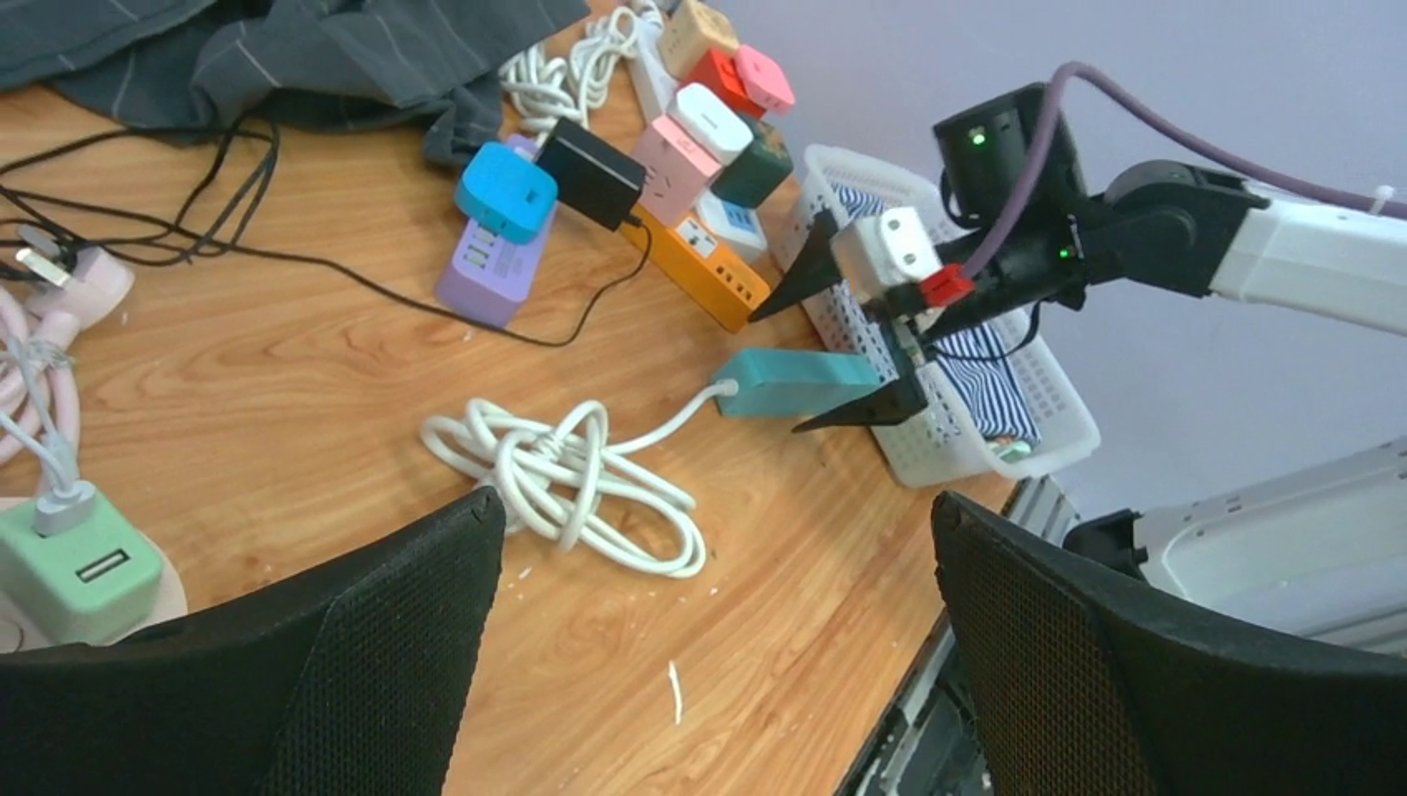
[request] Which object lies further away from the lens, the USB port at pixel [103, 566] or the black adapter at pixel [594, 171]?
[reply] The black adapter
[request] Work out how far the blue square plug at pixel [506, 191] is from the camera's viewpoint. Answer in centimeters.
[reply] 45.5 cm
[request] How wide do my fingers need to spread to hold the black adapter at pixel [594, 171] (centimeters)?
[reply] 5.1 cm
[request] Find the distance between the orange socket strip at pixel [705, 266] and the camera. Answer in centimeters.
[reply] 58.0 cm
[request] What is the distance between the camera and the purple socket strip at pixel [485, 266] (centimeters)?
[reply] 43.2 cm
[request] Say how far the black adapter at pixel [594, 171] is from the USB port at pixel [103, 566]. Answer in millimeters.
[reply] 360 mm
